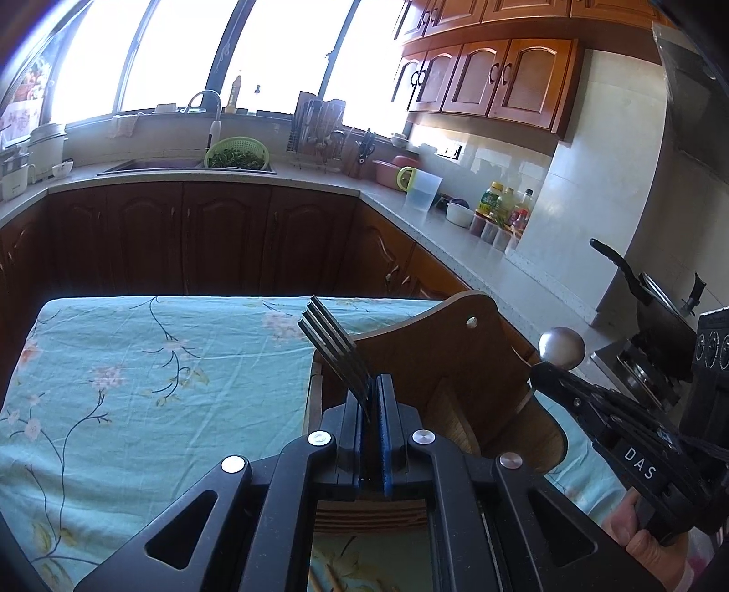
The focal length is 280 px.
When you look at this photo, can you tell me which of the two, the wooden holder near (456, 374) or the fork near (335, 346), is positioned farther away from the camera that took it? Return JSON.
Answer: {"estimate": "wooden holder"}
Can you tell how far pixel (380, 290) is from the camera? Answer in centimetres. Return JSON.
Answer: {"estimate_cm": 100.7}
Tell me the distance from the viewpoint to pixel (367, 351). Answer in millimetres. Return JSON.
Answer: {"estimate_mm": 144}
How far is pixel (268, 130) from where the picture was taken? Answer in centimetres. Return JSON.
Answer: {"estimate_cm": 138.7}
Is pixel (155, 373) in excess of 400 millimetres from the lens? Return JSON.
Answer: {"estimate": false}
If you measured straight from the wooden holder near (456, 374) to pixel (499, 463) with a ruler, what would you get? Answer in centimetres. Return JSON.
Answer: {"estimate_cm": 9.8}
